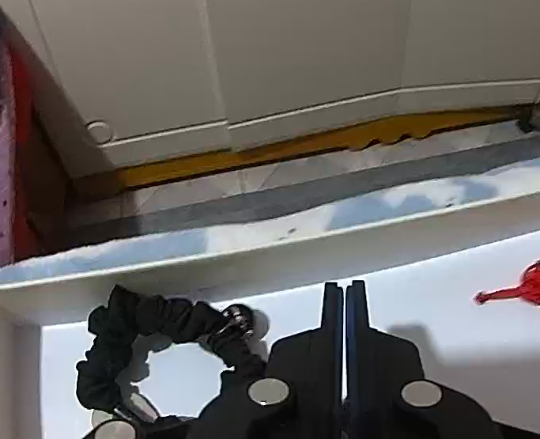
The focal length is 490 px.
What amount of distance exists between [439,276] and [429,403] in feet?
0.393

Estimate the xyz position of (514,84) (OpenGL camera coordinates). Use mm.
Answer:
(602, 333, -1069)

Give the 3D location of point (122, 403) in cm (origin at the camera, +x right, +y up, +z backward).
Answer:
(-5.2, -6.3, -15.5)

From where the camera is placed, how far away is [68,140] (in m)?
0.999

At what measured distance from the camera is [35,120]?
36.52 inches

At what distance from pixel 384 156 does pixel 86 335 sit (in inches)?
42.82

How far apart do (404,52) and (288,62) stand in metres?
0.253

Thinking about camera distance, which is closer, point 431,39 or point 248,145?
point 431,39

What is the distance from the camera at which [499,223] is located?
7.00 inches

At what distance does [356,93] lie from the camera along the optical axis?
1045 millimetres

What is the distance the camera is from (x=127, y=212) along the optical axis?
1.143 m

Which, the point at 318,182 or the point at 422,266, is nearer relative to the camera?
the point at 422,266

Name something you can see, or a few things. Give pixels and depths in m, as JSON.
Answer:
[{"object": "black scrunchie", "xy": [154, 330], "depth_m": 0.159}]

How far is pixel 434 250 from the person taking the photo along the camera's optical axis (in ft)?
0.602

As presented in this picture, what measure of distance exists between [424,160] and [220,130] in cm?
51.0

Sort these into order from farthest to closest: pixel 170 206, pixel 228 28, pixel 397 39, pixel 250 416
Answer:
pixel 170 206 > pixel 397 39 > pixel 228 28 > pixel 250 416

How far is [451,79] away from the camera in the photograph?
3.418ft

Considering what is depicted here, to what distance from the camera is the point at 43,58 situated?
82.4 centimetres
